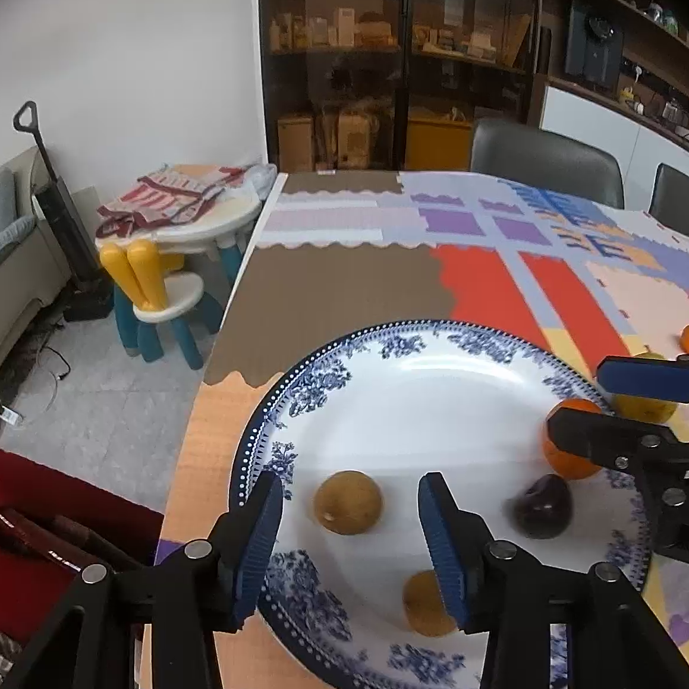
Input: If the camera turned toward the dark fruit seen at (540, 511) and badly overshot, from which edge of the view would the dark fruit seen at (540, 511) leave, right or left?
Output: Left
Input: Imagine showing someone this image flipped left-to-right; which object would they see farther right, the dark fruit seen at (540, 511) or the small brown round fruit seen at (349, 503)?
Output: The small brown round fruit
